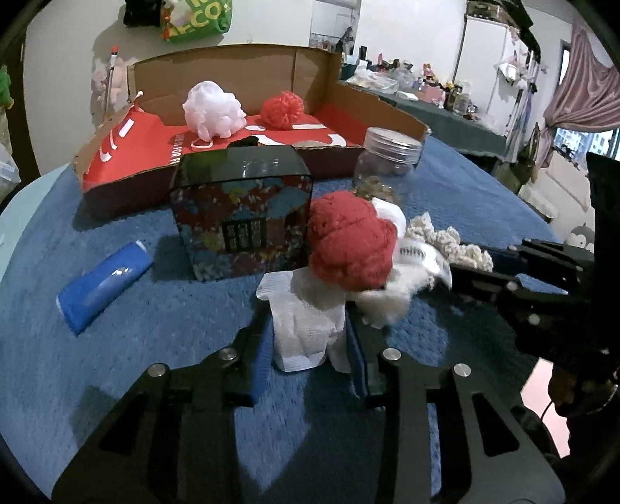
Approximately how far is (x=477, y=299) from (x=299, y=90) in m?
0.426

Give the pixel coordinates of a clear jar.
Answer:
[387, 167]

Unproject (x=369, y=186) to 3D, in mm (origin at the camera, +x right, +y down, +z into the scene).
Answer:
(42, -42, 156)

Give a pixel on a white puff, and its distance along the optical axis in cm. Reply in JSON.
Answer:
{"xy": [212, 110], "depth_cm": 23.9}

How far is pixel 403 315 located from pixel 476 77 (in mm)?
2125

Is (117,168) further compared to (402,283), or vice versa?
(117,168)

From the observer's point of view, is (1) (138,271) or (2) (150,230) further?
(2) (150,230)

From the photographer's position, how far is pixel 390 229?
119 mm

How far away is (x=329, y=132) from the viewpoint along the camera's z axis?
0.346m

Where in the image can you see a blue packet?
(102, 284)

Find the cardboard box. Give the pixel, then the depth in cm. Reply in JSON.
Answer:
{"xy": [240, 74], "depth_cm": 31.3}

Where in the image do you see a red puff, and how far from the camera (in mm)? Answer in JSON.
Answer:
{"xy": [282, 108], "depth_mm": 302}

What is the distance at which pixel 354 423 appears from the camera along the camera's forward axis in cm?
8.5

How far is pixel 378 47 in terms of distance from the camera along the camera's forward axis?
1.063 metres

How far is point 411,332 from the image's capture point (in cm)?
12.3

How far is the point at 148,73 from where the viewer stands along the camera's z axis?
239mm

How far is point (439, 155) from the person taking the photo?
36.9cm

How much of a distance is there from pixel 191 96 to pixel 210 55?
0.124m

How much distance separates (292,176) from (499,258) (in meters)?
0.151

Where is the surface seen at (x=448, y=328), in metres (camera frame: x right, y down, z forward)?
(0.088, 0.051, 0.125)

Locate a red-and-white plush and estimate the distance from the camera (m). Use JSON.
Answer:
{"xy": [351, 244], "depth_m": 0.107}

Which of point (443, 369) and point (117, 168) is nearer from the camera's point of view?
point (443, 369)

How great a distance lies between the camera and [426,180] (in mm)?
275
